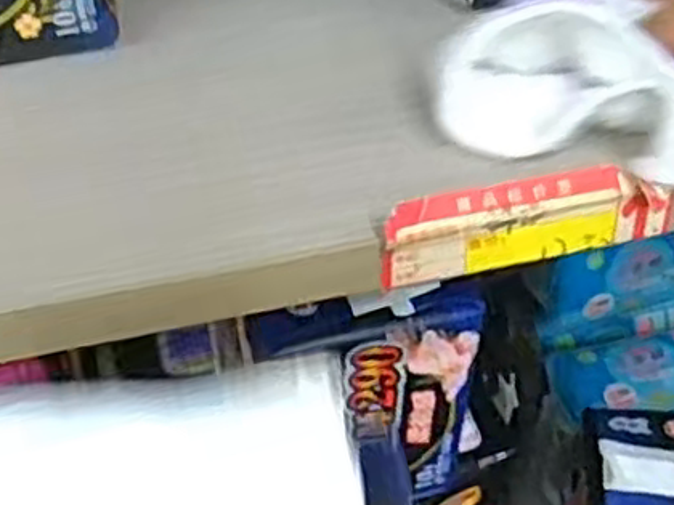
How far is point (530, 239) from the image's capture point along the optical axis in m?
0.29

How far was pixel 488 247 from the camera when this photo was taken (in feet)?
0.94

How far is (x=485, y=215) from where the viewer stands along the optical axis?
279mm

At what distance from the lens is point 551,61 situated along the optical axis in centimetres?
30.7

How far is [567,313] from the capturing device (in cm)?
55.4

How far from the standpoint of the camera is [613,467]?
0.45m

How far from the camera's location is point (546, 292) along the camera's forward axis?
0.56m

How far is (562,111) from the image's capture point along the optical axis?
303 mm

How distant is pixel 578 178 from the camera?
284 mm
